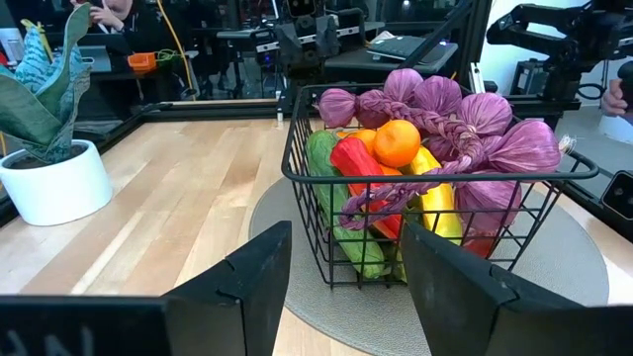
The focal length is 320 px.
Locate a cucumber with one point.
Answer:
(335, 213)

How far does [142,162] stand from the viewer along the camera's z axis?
0.536m

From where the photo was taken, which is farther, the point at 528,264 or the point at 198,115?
the point at 198,115

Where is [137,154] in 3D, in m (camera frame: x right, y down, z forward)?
(-0.322, -0.047, 0.566)

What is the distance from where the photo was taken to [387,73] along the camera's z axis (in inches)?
35.24

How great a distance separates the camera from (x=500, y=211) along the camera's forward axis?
8.91 inches

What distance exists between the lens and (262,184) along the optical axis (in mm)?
460

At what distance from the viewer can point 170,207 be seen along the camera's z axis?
41.3 cm

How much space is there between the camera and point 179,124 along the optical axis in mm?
706

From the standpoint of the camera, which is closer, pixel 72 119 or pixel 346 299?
pixel 346 299

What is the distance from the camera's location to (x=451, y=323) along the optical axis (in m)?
0.074

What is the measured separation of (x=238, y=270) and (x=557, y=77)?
90.5 centimetres

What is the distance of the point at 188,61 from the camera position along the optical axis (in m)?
2.289

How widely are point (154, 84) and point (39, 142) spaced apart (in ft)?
6.397

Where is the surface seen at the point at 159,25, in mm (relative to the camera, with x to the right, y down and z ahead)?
(-1048, -1024, 2083)

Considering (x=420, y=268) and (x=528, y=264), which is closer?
(x=420, y=268)

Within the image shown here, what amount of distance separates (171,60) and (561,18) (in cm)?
210.1

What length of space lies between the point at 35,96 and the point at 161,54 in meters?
1.979

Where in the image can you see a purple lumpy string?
[465,124]
